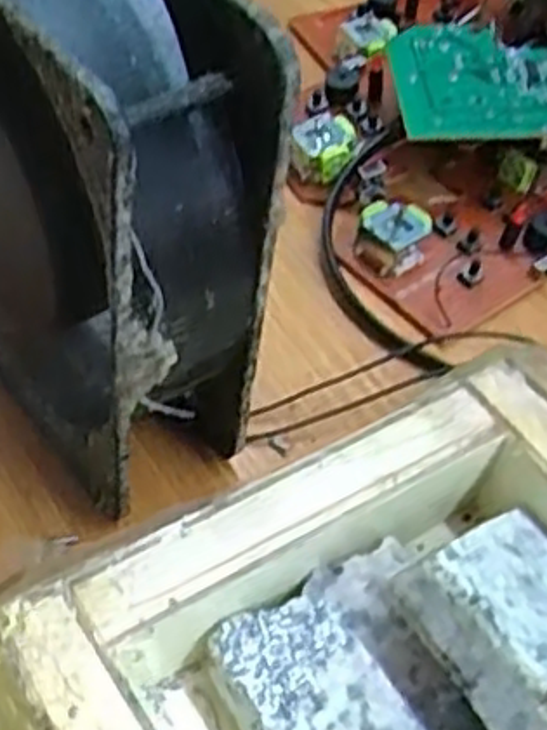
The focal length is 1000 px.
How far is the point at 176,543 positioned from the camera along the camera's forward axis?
198 millimetres

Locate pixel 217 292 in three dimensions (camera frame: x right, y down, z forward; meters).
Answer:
(-0.013, -0.016, 0.220)

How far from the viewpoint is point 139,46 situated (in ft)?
0.61

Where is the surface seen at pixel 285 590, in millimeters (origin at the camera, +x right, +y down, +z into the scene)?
(2, 48, 213)

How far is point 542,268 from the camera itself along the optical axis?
320 millimetres

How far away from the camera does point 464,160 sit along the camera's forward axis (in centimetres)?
34.9

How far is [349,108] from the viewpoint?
35.2cm

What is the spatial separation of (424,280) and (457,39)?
89 millimetres

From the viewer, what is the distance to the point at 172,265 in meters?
0.21

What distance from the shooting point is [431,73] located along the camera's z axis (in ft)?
1.09

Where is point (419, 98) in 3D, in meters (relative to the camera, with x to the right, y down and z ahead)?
(0.045, -0.083, 0.325)

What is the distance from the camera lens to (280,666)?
0.20 m

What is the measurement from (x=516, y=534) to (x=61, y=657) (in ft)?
0.33

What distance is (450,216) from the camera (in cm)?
32.4
